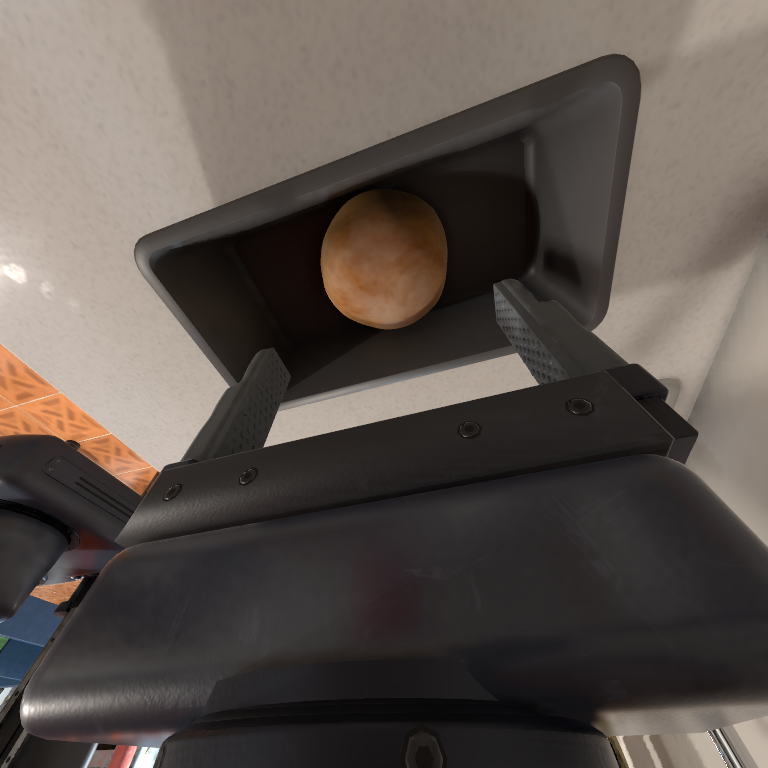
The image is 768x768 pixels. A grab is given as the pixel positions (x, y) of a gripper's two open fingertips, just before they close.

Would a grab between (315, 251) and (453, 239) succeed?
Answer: Yes

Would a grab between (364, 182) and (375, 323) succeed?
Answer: No

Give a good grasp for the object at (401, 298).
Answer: [[317, 261], [452, 260]]

